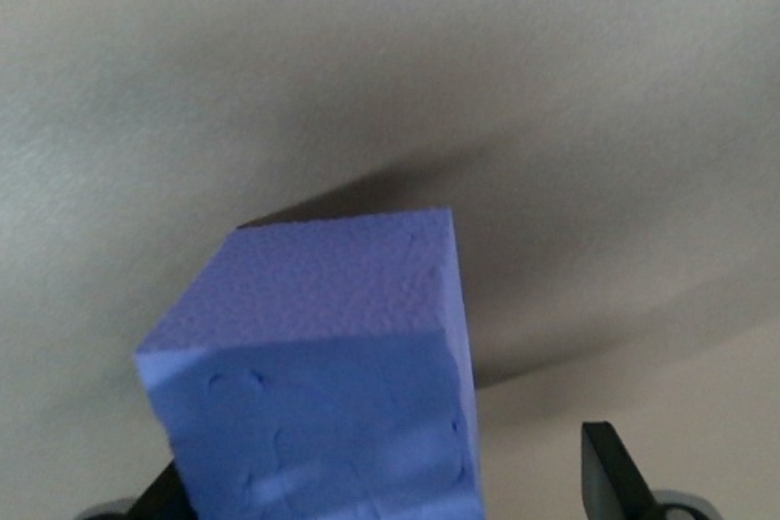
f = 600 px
Can you see a purple block? Yes
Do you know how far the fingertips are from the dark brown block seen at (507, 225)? There isn't a dark brown block in this view.
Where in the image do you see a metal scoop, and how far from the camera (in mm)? I can't spot any metal scoop.
